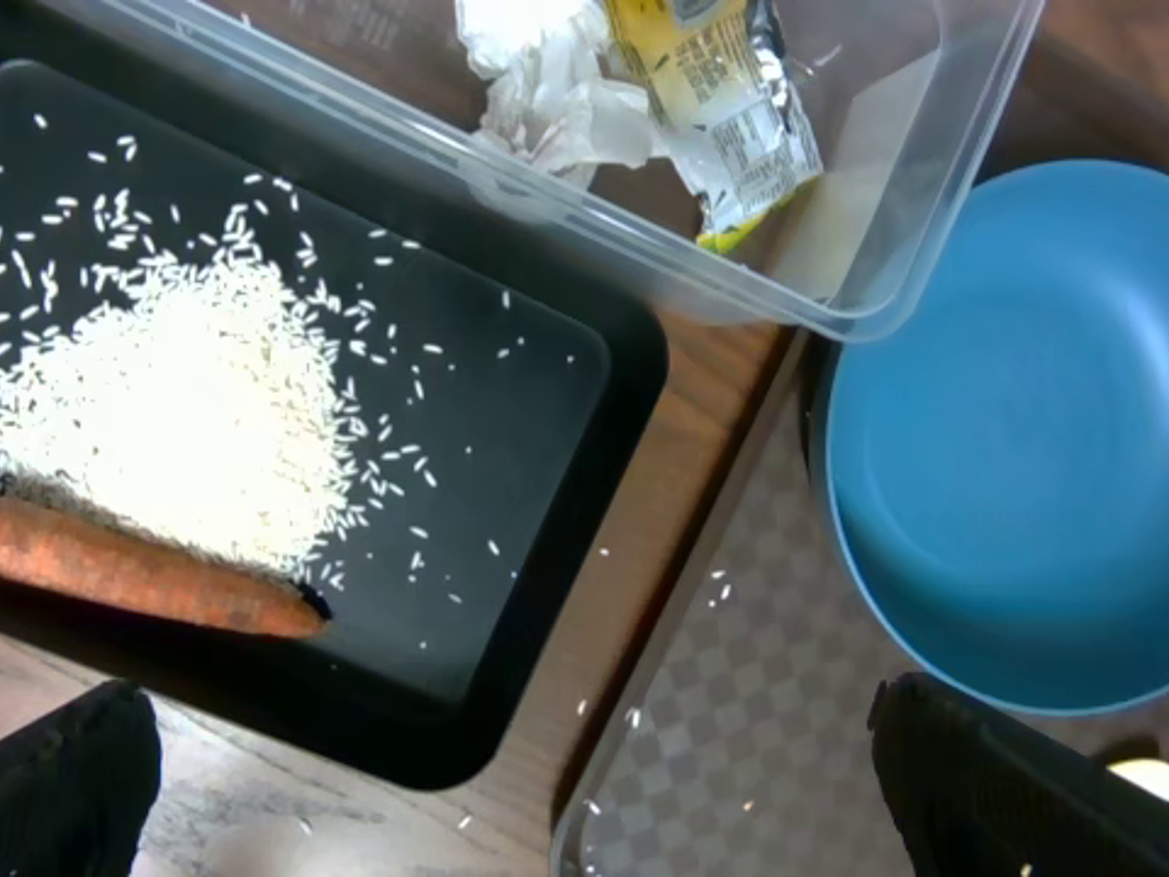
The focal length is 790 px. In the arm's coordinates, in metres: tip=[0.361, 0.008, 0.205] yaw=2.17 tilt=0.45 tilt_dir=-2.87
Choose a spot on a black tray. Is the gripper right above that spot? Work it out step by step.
Black tray: at (398, 705)
Spot straight below the gripper: (423, 512)
Offset right in the image ~ -0.010 m
Offset up in the image ~ -0.075 m
Image right, in the arm's axes = (cos(yaw), sin(yaw)) = (cos(2.17), sin(2.17)) = (-0.564, 0.826)
Image up, in the arm's axes = (-sin(yaw), cos(yaw)) = (-0.826, -0.564)
Move = offset right * image right + offset up * image up = -0.010 * (-0.564, 0.826) + (-0.075) * (-0.826, -0.564) = (0.068, 0.034) m
New position = tip + move = (0.361, 0.008) + (0.068, 0.034) = (0.429, 0.042) m
Length of the move = sqrt(0.068**2 + 0.034**2) = 0.076 m
Lined up (within 0.02 m)? 0.076 >= 0.02, so no
